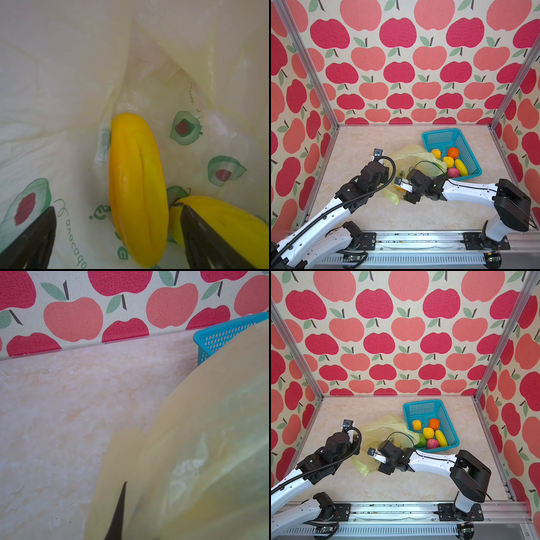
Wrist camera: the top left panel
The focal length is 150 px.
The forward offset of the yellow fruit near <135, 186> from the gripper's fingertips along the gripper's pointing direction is 0.029 m.
